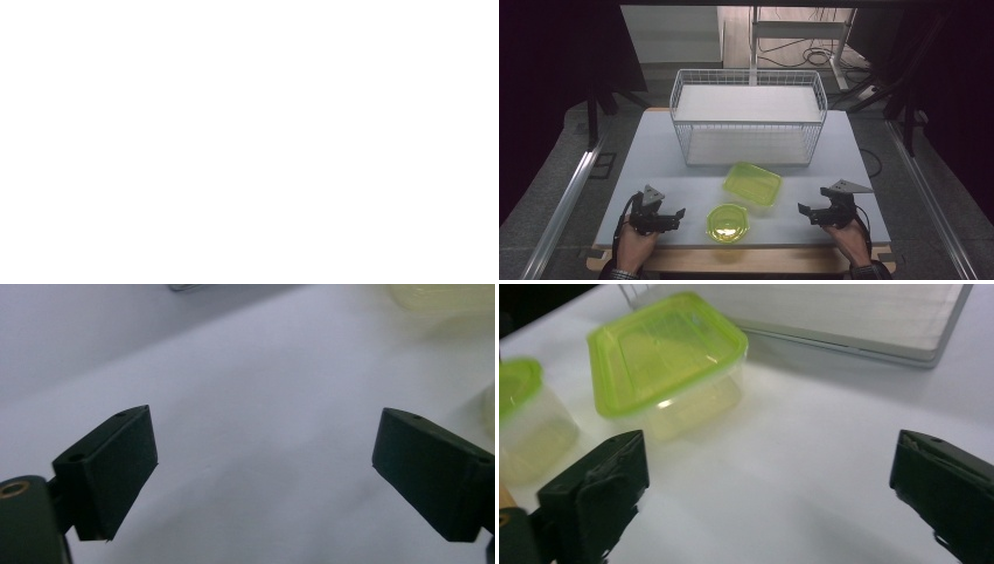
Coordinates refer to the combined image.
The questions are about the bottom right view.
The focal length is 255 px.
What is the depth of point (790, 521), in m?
0.142
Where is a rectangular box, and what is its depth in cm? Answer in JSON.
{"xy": [668, 359], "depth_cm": 26.2}
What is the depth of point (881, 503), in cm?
13.8
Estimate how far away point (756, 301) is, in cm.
27.9
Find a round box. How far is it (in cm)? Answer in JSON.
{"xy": [517, 411], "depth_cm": 16.8}
